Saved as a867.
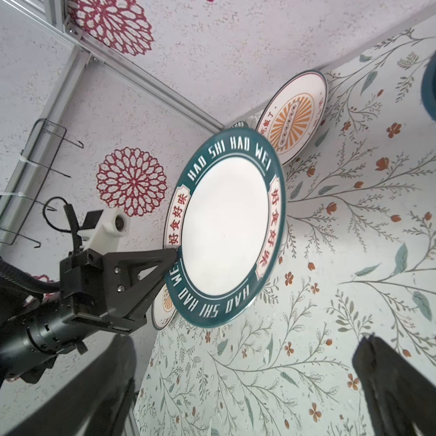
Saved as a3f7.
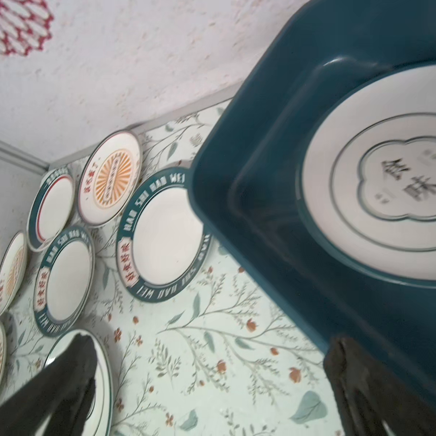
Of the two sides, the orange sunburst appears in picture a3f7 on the left.
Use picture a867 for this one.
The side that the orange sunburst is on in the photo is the right.
